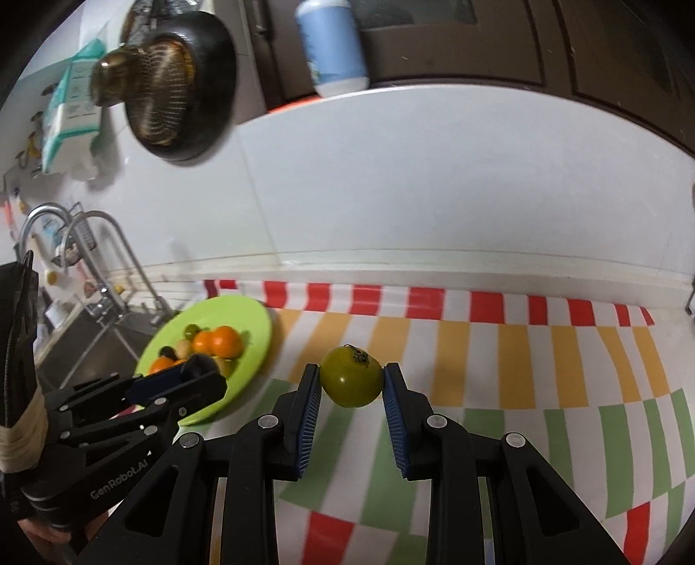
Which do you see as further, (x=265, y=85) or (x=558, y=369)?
(x=265, y=85)

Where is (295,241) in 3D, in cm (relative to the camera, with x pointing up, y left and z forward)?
(7.6, 7.5, 34.6)

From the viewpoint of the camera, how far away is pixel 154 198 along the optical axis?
1.159 feet

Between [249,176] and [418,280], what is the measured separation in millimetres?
249

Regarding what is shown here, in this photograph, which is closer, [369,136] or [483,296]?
[369,136]

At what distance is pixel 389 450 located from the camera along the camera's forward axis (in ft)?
0.630

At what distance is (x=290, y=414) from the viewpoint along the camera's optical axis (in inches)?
3.34

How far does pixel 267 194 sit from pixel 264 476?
1.047 feet

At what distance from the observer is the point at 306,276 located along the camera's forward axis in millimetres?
357

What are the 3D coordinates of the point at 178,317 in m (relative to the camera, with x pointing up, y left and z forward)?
(-0.029, 0.276, 0.362)

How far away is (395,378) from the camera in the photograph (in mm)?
108

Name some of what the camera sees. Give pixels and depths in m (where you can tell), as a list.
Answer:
- plate [256, 330]: 0.314 m
- strainer [165, 100]
- blue-white bottle [334, 47]
- green tomato [351, 381]: 0.112 m

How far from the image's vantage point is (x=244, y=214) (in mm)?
336

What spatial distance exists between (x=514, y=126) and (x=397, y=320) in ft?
0.828

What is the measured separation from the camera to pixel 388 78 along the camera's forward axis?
9.26 inches

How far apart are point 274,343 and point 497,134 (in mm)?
337

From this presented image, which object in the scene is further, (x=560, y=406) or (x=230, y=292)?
(x=230, y=292)

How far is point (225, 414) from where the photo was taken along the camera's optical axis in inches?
9.45
